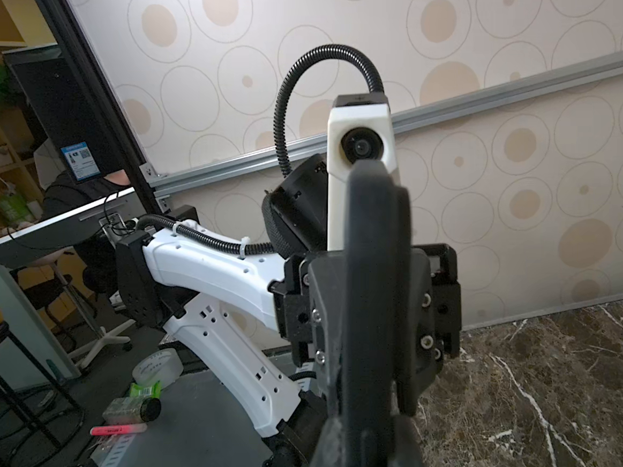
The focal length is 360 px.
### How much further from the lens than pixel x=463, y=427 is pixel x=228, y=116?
14.1 cm.

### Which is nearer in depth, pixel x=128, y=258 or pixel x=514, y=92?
Pixel x=128, y=258.

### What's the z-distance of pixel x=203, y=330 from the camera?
47.3 cm.

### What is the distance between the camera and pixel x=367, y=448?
7.1 cm.

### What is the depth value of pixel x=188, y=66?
65.9 cm.

